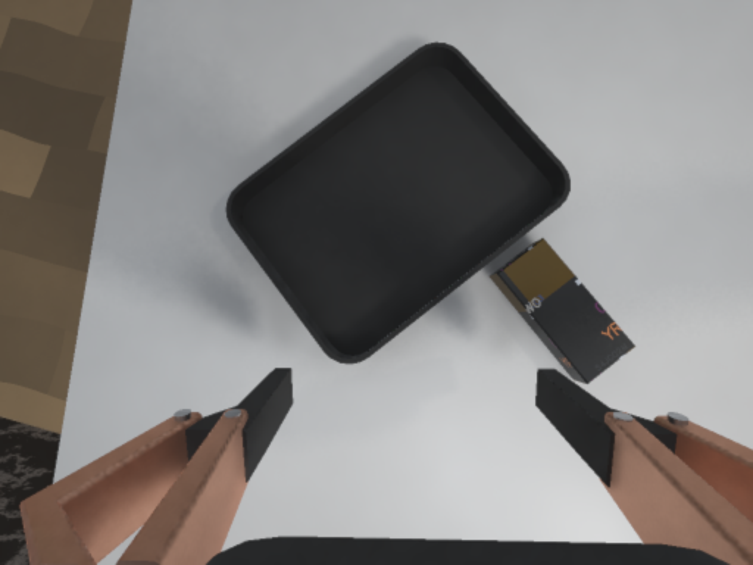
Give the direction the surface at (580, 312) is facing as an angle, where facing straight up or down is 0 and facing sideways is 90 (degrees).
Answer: 0
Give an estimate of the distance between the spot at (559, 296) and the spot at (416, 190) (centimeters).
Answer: 9.0
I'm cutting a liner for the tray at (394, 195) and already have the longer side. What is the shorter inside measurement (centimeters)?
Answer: 10.6
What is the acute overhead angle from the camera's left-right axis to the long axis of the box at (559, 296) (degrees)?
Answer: 53
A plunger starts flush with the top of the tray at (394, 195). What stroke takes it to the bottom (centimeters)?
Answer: 1.4
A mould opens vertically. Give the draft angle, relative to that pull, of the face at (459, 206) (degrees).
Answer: 90
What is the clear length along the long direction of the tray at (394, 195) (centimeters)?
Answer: 14.6
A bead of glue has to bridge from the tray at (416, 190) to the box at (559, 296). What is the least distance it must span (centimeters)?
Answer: 0.6
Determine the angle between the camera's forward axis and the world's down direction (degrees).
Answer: 7
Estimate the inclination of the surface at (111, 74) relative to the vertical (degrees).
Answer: 90
